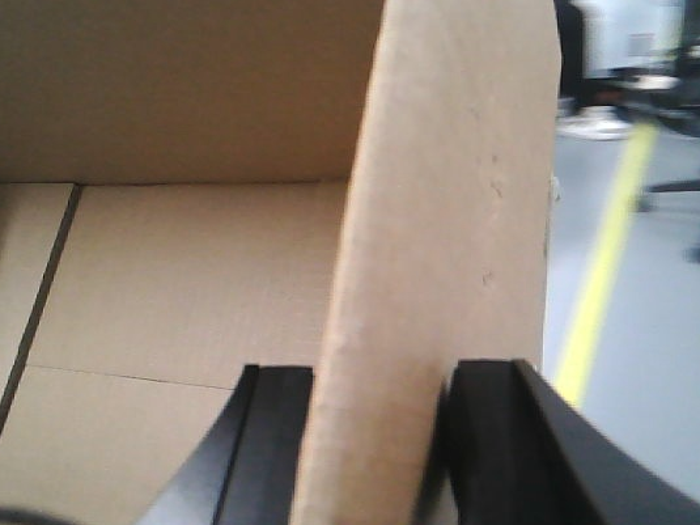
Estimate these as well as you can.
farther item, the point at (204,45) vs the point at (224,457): The point at (204,45)
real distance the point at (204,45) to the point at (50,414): 26.0 centimeters
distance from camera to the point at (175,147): 33.5 centimeters
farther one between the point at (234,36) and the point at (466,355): The point at (234,36)
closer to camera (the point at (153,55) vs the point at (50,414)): The point at (153,55)
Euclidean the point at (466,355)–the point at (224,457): 5.3 centimeters
